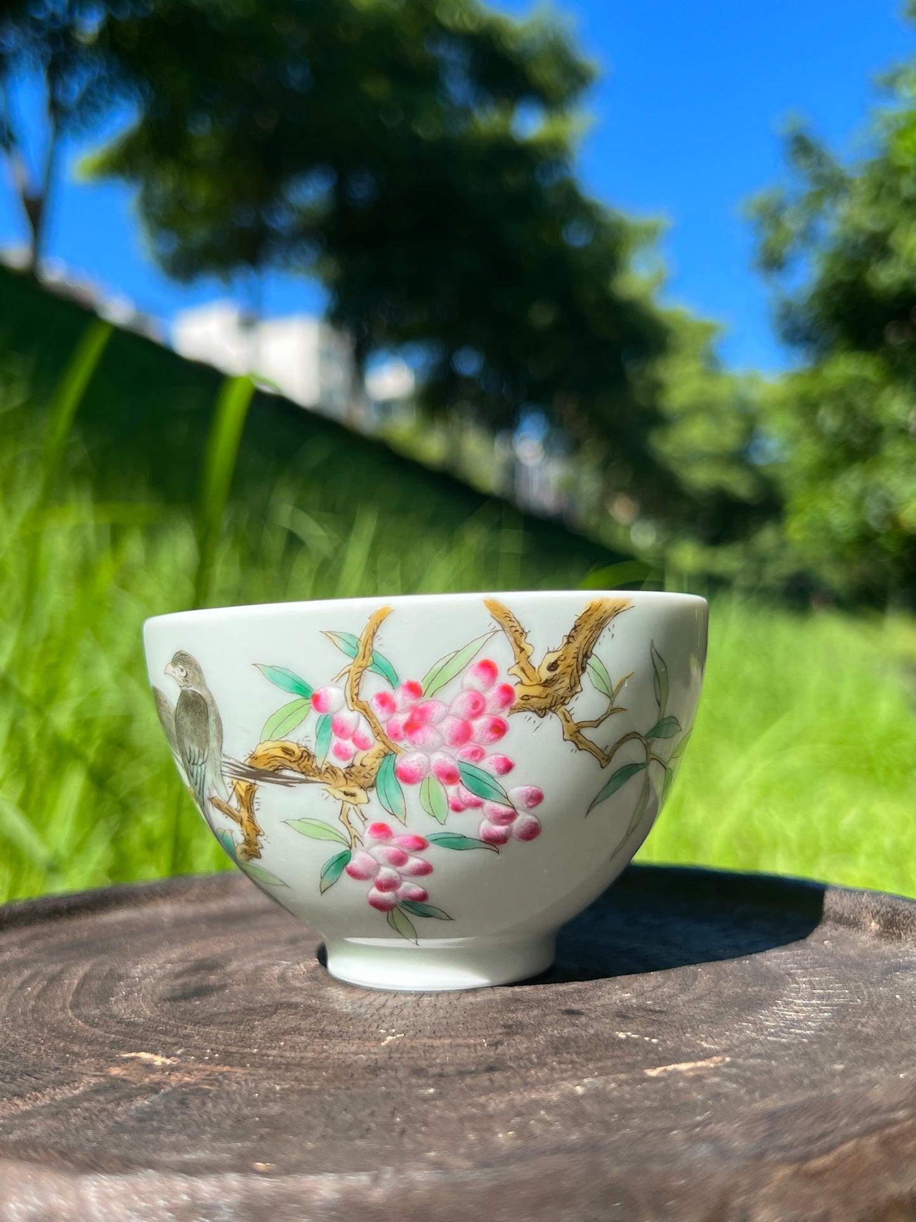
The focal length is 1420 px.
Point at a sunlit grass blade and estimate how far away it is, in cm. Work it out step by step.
Position in the image: (219, 474)
Opposite edges: (197, 606), (236, 379)
Apparent size = √((236 - 197)² + (606 - 379)²) = 230 px
True size ≈ 8.0 cm
Depth = focal length × true size / apparent size = 1420 × 8.0 / 230 = 49.4 cm
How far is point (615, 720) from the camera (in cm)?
32.9
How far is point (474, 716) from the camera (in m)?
0.314
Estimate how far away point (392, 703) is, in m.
0.314
